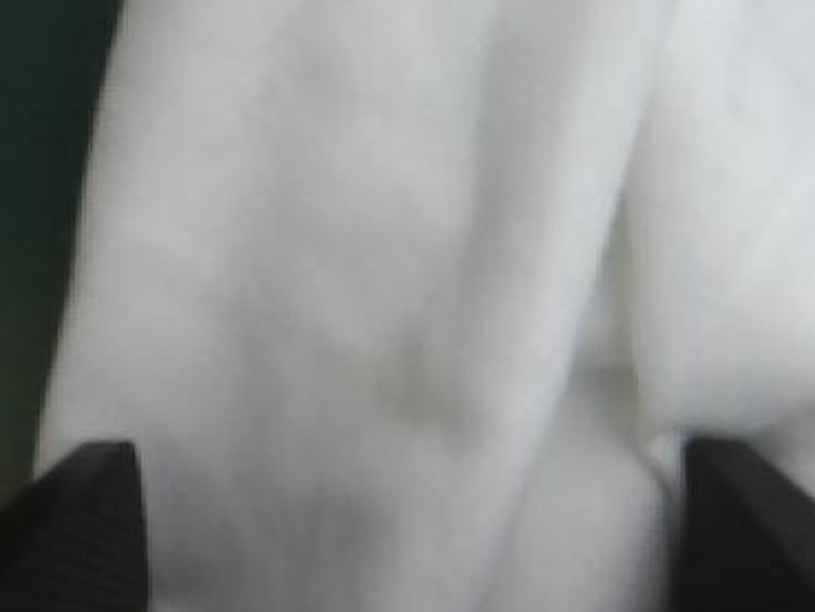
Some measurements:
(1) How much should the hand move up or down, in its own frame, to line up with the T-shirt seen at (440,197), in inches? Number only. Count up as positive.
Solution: 1.4
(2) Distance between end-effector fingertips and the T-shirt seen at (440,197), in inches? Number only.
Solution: 1.4
